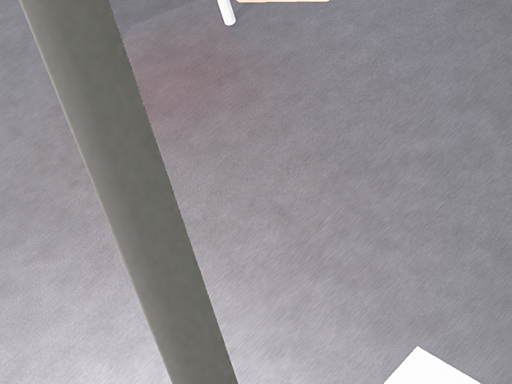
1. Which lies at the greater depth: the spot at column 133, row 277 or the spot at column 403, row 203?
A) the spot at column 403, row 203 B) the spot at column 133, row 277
A)
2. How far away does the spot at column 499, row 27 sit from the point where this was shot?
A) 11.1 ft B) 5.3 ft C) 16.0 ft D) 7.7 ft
D)
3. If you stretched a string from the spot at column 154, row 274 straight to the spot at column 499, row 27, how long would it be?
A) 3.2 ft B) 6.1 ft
B)
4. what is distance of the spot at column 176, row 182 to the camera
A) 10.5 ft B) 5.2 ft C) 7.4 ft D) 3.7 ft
C)
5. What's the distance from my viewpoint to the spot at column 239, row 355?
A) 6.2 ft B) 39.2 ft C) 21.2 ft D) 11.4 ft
A)
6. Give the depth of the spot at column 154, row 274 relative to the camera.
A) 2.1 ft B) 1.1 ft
A)
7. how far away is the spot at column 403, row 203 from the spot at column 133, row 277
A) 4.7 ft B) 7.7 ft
A)
